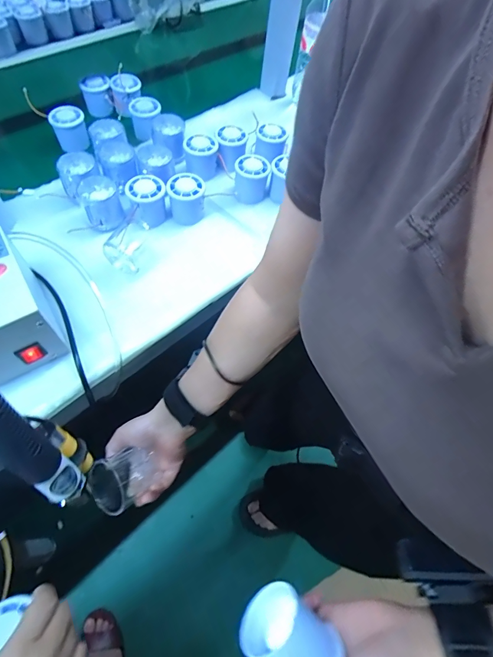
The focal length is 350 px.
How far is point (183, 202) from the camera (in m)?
0.516
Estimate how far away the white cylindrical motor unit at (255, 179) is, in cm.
58.0
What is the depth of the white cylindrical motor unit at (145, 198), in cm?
53.5
